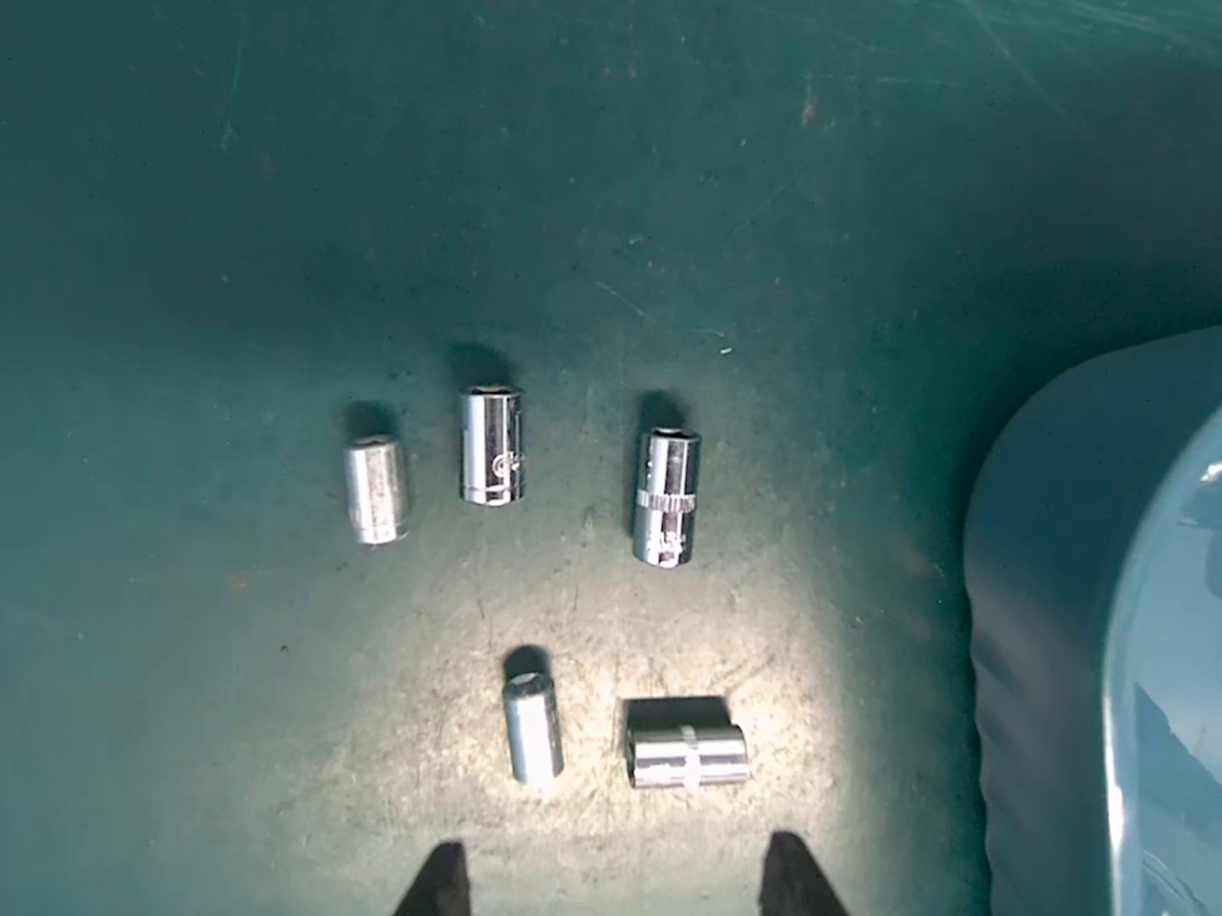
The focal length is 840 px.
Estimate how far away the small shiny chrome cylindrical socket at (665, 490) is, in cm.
16.4
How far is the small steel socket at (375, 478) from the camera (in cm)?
15.8
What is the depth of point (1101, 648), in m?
0.127
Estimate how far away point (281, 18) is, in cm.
16.0
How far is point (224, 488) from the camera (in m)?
0.169
